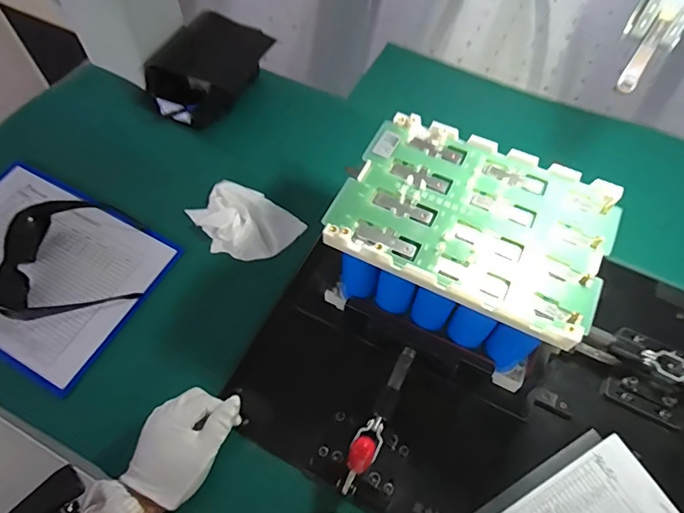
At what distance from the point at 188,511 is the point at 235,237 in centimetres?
31.8

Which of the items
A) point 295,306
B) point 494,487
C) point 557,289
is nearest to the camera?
point 557,289

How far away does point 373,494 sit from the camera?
47.3cm

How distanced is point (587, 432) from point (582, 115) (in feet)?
1.525

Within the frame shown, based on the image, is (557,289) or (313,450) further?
(313,450)

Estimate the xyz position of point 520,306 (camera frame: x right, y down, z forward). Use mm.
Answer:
(155, 43, 422)

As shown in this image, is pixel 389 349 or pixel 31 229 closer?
pixel 389 349

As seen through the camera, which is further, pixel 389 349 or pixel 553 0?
pixel 553 0

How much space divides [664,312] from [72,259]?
75.0 cm

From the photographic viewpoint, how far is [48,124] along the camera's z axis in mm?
712

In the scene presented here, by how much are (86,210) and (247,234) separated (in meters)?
0.211

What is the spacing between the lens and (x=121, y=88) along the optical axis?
0.727 meters

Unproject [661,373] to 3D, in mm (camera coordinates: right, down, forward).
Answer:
(333, 122, 510)

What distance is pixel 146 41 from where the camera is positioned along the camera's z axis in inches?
28.07

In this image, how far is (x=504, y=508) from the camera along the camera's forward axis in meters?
0.481

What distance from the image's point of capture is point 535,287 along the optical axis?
430 millimetres

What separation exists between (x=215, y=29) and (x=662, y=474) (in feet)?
2.571

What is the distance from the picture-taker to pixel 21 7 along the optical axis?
1168 millimetres

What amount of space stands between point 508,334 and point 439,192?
6.09 inches

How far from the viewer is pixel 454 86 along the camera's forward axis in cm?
77.1

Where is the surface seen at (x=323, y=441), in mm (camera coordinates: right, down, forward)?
(-19, 195, 505)

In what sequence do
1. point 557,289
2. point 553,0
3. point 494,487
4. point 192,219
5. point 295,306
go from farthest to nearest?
point 553,0 > point 192,219 > point 295,306 > point 494,487 > point 557,289

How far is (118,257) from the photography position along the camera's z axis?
625mm
